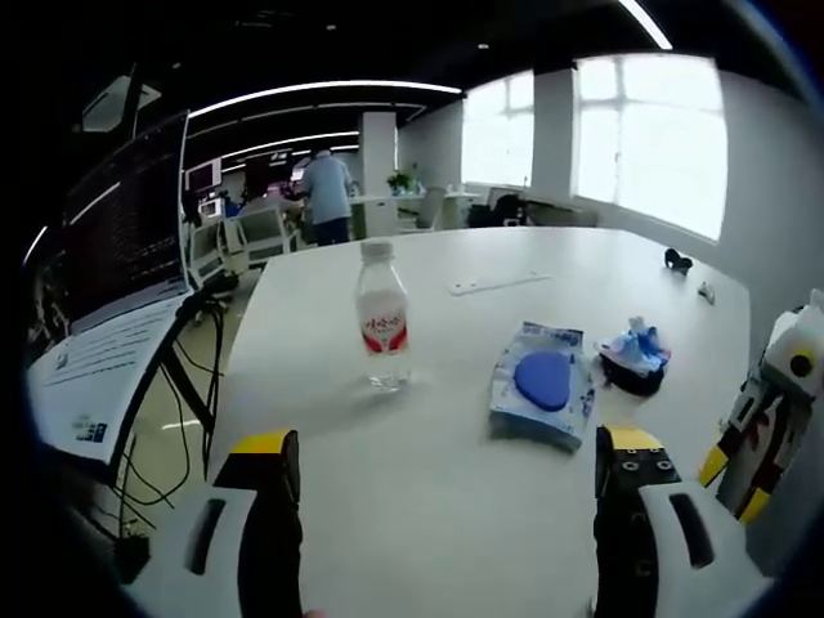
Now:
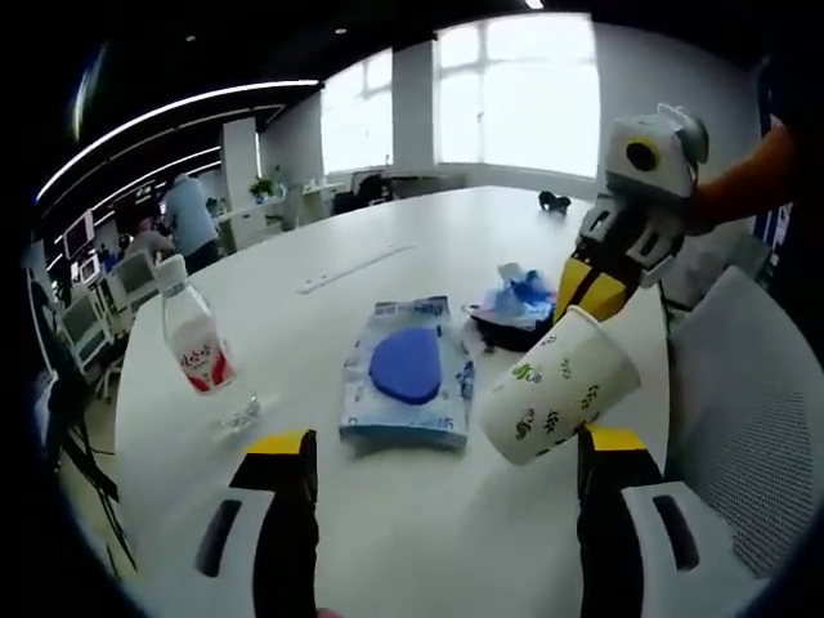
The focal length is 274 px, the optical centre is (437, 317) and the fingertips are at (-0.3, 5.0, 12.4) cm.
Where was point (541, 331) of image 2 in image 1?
[651, 380]
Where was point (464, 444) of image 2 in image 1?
[577, 448]
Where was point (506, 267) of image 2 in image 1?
[635, 320]
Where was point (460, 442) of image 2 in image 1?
[575, 445]
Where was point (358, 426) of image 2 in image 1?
[505, 413]
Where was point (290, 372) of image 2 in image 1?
[442, 358]
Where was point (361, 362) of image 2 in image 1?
[508, 367]
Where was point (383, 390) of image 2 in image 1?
[523, 393]
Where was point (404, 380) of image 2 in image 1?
[541, 390]
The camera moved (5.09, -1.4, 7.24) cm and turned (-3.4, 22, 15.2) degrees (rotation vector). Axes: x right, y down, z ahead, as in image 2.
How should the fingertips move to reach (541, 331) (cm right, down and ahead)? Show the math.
Same point in image 1: (651, 380)
Lens distortion: too large to triangulate
Depth by eye ≈ 30.4 cm
Right of the camera ≈ 12.1 cm
Down from the camera ≈ 1.7 cm
Offset = (right, down, depth) - fingertips = (12.1, 1.7, 30.4) - (-0.3, 5.0, 12.4) = (12.4, -3.3, 18.0) cm
Between the fingers? no
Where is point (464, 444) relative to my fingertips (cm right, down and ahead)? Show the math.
Same point in image 1: (577, 448)
Lens distortion: too large to triangulate
Depth by eye ≈ 20.6 cm
Right of the camera ≈ 2.1 cm
Down from the camera ≈ 10.4 cm
Offset = (right, down, depth) - fingertips = (2.1, 10.4, 20.6) - (-0.3, 5.0, 12.4) = (2.4, 5.4, 8.2) cm
Between the fingers? no
